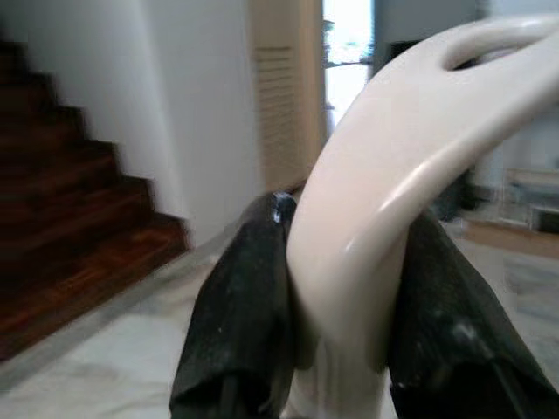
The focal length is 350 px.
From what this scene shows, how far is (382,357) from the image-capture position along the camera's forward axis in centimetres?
6.9

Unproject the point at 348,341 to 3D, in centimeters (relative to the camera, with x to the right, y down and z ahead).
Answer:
(1.2, 2.4, 6.2)

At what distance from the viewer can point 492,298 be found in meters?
0.062

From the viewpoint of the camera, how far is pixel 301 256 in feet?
0.203

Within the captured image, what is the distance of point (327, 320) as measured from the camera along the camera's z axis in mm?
61

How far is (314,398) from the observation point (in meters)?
0.071

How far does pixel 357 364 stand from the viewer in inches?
2.59

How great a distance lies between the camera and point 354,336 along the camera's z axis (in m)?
0.061

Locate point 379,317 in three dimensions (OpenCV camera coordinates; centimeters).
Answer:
(1.7, 2.0, 6.1)

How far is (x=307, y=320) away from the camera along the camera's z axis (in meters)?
0.062

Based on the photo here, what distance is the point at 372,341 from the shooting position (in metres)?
0.064

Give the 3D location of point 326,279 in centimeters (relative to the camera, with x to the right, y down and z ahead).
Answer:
(0.8, 1.2, 5.9)
